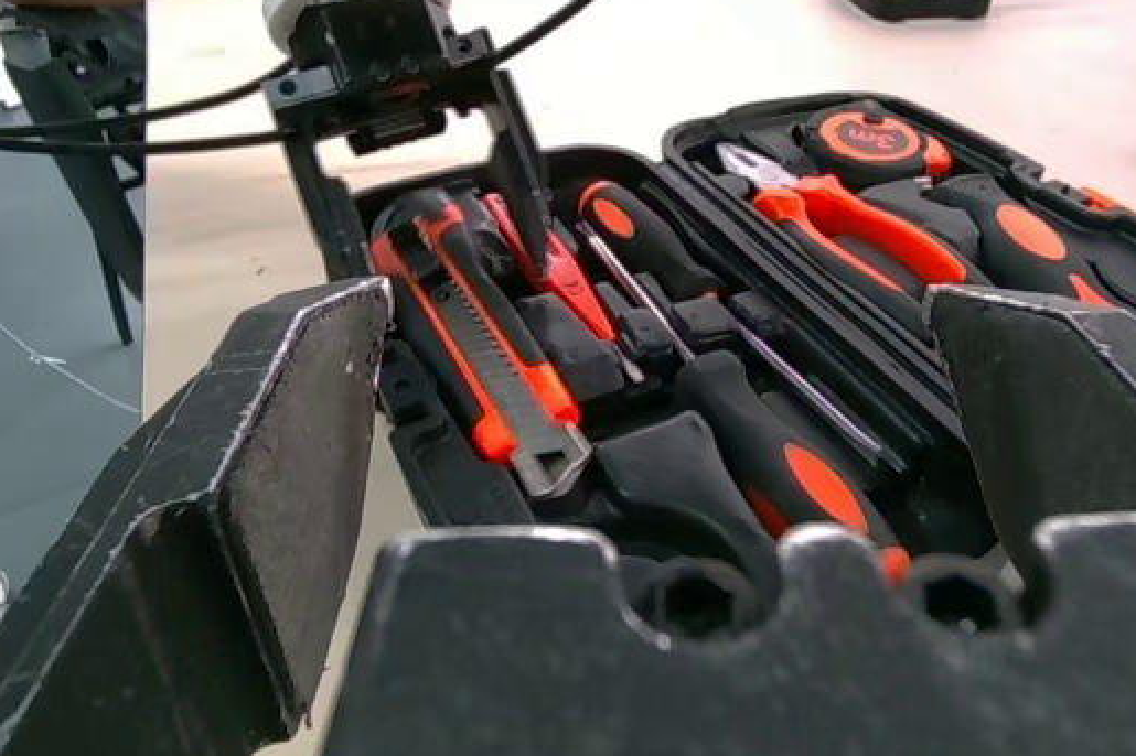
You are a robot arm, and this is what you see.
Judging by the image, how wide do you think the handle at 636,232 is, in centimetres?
My estimate is 2.1cm.

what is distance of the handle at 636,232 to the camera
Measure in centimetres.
I'd say 33.0cm.

